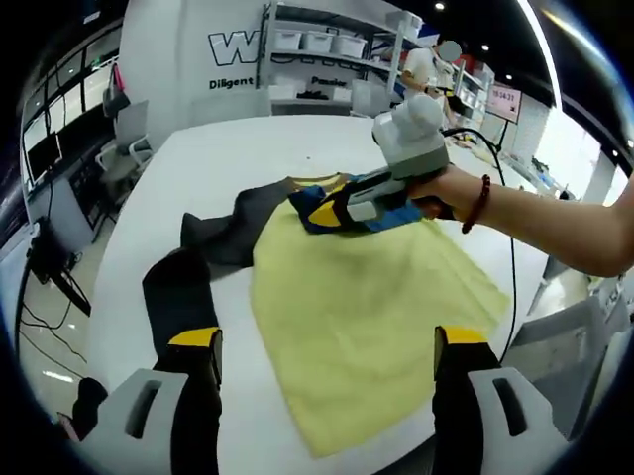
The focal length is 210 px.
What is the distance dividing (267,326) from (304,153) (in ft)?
1.56

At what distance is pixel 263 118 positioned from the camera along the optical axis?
874 mm

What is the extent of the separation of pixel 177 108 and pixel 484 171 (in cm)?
284.2

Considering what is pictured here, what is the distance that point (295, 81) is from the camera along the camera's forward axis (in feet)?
6.10

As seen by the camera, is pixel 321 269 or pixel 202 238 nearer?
pixel 202 238

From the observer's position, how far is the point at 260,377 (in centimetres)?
16.6

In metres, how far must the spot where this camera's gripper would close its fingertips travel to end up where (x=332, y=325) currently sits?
0.10

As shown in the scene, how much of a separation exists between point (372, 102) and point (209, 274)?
8.857ft

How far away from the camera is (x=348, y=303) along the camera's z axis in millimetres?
236

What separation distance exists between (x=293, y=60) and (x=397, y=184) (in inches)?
109.94

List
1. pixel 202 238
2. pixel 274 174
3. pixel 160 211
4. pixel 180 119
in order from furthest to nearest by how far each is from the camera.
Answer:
pixel 180 119, pixel 274 174, pixel 160 211, pixel 202 238

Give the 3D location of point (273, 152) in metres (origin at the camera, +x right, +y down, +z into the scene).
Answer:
(-0.133, -0.235, 0.540)

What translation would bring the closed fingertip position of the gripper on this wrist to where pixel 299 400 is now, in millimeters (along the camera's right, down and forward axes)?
(-18, 101, 28)

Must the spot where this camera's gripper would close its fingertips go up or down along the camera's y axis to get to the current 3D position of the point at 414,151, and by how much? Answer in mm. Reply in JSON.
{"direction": "up", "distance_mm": 129}

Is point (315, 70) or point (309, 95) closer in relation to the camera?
point (309, 95)

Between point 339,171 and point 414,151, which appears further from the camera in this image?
point 339,171

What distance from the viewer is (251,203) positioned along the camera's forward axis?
13.48 inches

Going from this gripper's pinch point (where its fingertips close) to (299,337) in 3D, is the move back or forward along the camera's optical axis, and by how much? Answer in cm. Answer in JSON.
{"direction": "forward", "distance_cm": 7.6}

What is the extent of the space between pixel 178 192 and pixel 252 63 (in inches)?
96.24

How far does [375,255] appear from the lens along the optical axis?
29.6 centimetres

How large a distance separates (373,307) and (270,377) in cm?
14.1

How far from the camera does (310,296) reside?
0.24 meters

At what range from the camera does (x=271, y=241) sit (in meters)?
0.29

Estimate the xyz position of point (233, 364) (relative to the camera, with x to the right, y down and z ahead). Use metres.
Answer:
(-0.089, 0.128, 0.170)

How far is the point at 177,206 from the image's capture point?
1.100 ft

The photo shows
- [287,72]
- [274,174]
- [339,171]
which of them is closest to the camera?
[274,174]

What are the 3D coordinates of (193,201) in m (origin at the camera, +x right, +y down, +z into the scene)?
(-0.249, -0.070, 0.350)
